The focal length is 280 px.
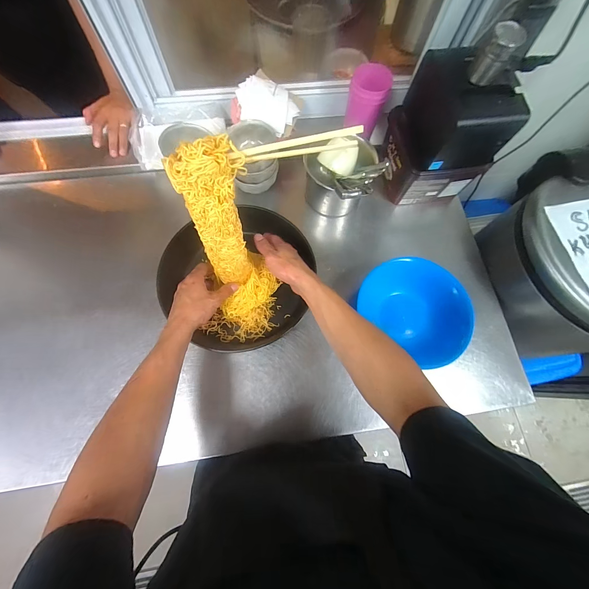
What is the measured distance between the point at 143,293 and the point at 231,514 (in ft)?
1.533

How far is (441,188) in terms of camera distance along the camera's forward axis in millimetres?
639

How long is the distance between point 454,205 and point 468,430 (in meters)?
0.599

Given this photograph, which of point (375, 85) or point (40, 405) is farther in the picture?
point (375, 85)

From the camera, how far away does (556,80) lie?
59.7 centimetres

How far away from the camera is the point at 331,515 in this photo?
272 mm

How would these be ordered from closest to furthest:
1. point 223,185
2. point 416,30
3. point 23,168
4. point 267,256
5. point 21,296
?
point 223,185 → point 267,256 → point 21,296 → point 416,30 → point 23,168

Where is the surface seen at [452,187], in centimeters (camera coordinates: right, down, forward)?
(36.2, -24.5, 63.7)

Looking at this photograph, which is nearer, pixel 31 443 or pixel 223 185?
pixel 223 185

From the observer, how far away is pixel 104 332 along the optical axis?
22.04 inches

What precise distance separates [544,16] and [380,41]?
405mm

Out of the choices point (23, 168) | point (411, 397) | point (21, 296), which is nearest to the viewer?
point (411, 397)

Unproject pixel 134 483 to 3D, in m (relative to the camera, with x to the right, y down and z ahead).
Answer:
(-0.168, 0.199, 0.293)

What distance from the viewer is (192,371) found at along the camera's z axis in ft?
1.773

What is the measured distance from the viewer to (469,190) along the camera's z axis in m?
0.855

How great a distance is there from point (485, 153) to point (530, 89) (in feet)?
0.940

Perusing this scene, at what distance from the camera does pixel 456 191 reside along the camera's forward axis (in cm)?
65.5

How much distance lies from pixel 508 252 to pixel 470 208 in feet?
1.260

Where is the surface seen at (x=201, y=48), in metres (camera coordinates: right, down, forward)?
(-0.427, -1.125, 1.273)

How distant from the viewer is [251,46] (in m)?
0.804

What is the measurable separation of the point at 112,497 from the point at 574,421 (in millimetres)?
1994

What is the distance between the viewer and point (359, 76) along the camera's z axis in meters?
0.587

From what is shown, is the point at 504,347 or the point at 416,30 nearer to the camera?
the point at 504,347
